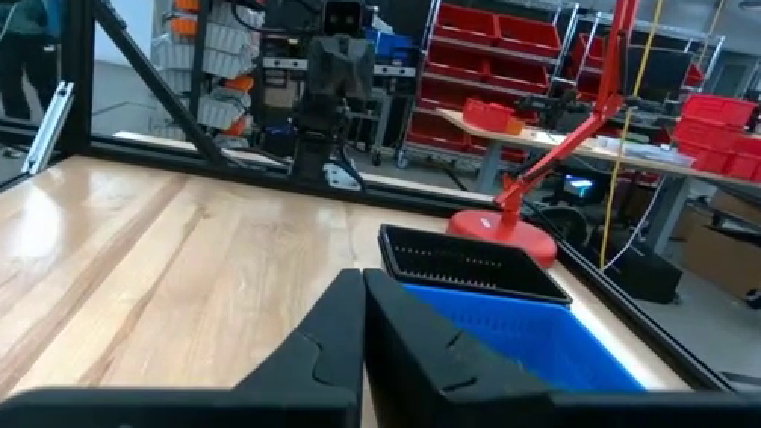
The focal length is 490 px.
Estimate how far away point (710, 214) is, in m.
3.146
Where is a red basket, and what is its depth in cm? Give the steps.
Location: (527, 35)
Edge pixels: (500, 31), (559, 42)
Size in pixels = √((559 - 500)² + (42 - 31)²) = 60 px
Physical size ≈ 45.5 cm
Distance from the camera = focal length · physical size / size in pixels = 490 · 45.5 / 60 = 371.6 cm
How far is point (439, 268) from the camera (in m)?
0.503
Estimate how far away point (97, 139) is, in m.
0.760
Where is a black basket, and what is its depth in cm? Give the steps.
Location: (436, 260)
Edge pixels: (382, 252), (552, 280)
Size in pixels = √((552 - 382)² + (280 - 252)²) = 172 px
Physical size ≈ 15.9 cm
Distance from the camera = focal length · physical size / size in pixels = 490 · 15.9 / 172 = 45.3 cm
